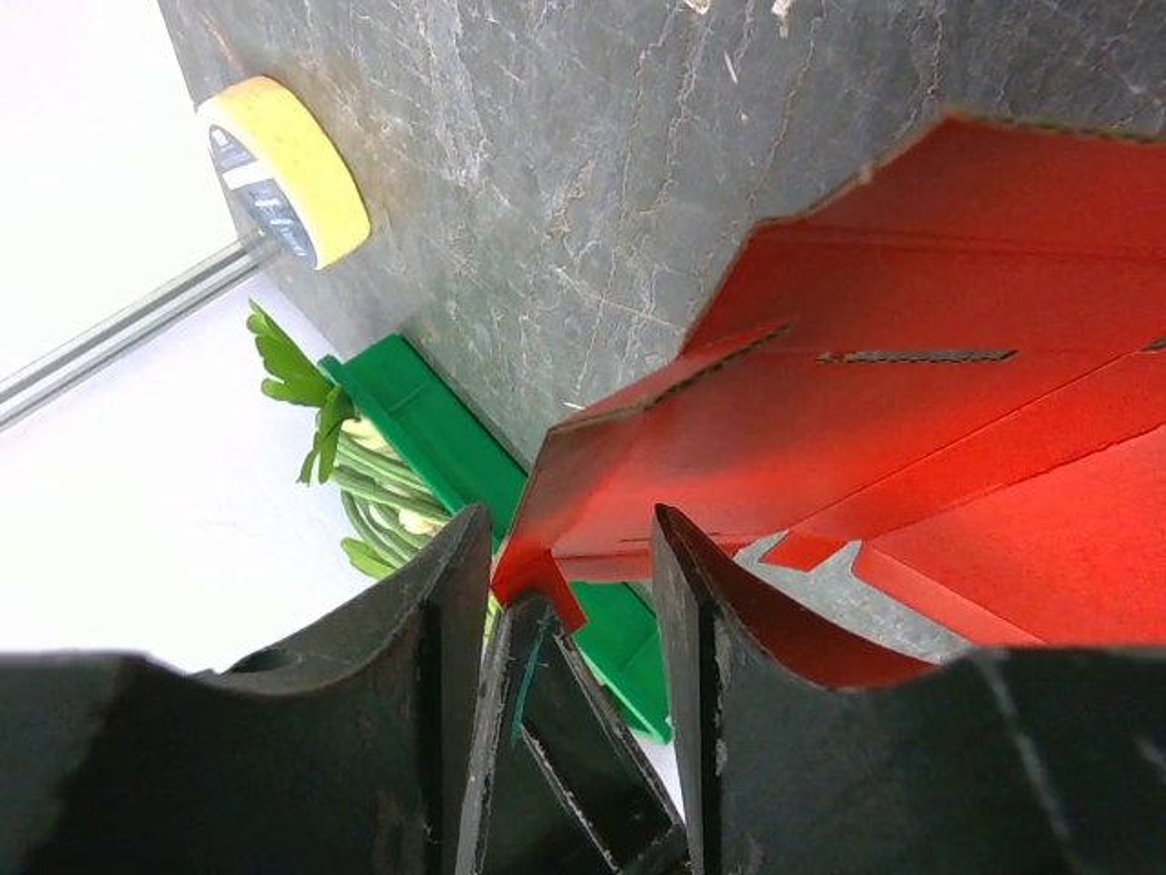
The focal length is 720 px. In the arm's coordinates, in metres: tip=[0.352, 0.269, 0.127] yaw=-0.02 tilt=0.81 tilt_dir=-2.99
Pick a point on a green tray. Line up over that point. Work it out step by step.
Green tray: at (390, 383)
Going straight down, the gripper lands at: (871, 256)
Gap right in the image ≈ -0.268 m
Gap up in the image ≈ -0.275 m
Image right, in the arm's axes = (cos(yaw), sin(yaw)) = (cos(-0.02), sin(-0.02)) = (1.000, -0.020)
Image up, in the arm's axes = (-sin(yaw), cos(yaw)) = (0.020, 1.000)
Move = gap right * image right + gap up * image up = -0.268 * (1.000, -0.020) + (-0.275) * (0.020, 1.000) = (-0.274, -0.270) m
Goal = tip + move = (0.352, 0.269) + (-0.274, -0.270) = (0.078, -0.001) m
Length of the move = sqrt((-0.274)^2 + (-0.270)^2) = 0.385 m
Already lined up (within 0.02 m)? 0.385 >= 0.02, so no
